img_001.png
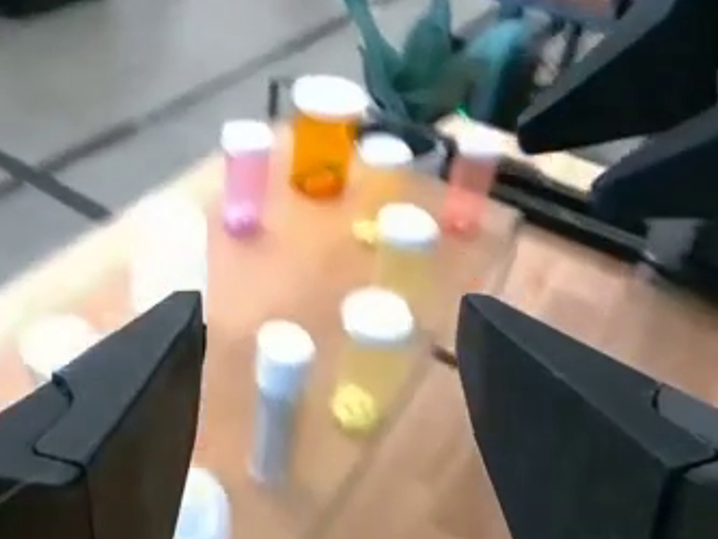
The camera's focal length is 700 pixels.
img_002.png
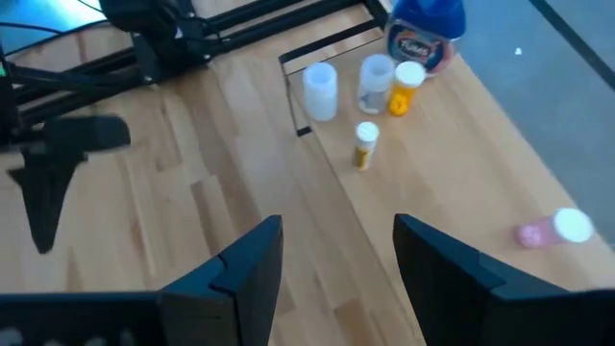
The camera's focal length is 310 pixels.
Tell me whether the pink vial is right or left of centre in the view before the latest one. left
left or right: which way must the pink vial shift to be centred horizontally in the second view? left
